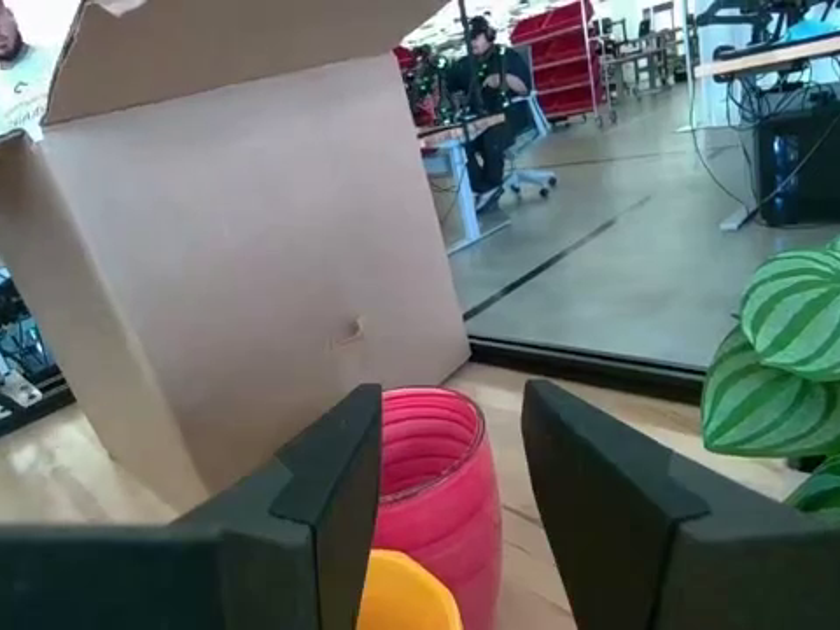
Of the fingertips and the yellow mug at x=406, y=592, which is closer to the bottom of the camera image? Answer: the yellow mug at x=406, y=592
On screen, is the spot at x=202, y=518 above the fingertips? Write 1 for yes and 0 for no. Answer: 0
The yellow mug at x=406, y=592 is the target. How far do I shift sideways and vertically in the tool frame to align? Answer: 0.011 m left, 0.087 m down
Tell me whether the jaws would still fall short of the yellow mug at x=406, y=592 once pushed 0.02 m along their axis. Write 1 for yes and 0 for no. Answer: 1
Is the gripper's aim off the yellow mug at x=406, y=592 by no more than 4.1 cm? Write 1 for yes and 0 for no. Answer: 0
